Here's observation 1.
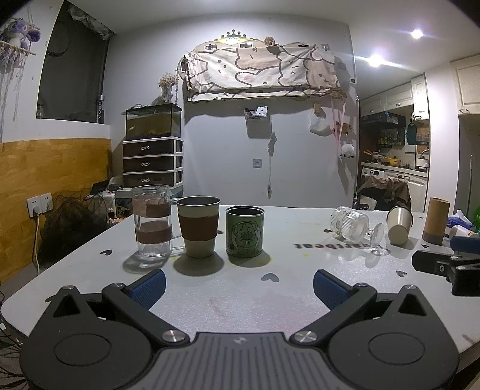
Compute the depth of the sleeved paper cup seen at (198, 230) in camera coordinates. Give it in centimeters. 38.0 cm
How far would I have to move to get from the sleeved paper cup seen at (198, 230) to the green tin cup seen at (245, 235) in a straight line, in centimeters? 8.5 cm
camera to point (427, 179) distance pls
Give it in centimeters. 157.5 cm
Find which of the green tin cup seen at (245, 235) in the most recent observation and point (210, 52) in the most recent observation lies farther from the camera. point (210, 52) in the most recent observation
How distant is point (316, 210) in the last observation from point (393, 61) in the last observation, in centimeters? 195.4 cm
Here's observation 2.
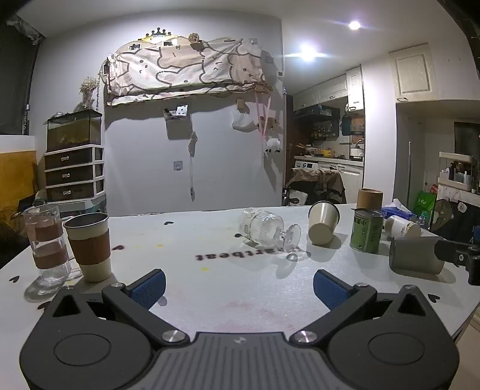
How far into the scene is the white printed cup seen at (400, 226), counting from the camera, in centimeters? 43.9 cm
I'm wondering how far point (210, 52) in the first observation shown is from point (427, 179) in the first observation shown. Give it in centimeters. 217.2 cm
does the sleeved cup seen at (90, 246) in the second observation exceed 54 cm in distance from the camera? no
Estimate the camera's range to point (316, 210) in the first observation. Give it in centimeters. 74.7 cm
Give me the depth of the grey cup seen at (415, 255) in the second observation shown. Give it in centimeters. 31.6 cm
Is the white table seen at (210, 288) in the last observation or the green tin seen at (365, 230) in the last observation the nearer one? the white table
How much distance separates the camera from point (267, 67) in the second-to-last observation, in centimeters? 112.8 cm
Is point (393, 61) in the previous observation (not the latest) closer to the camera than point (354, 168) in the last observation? yes
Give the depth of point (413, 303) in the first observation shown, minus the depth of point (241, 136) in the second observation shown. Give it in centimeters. -121.0 cm
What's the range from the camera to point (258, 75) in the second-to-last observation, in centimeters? 114.3 cm
